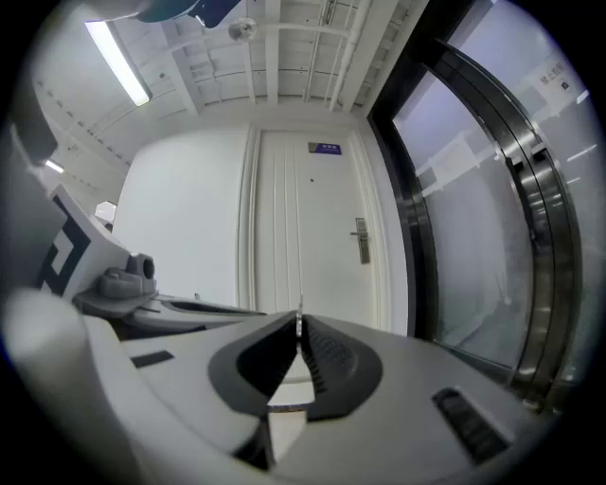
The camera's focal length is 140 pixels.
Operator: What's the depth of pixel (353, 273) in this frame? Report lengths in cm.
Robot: 90.7
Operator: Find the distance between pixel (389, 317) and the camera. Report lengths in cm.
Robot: 81.1
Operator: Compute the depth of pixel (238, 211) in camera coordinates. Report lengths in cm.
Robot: 85.9
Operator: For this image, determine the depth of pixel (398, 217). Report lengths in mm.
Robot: 992
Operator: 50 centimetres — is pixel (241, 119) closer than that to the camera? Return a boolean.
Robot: False
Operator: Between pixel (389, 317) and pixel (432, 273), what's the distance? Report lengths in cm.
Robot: 44.2
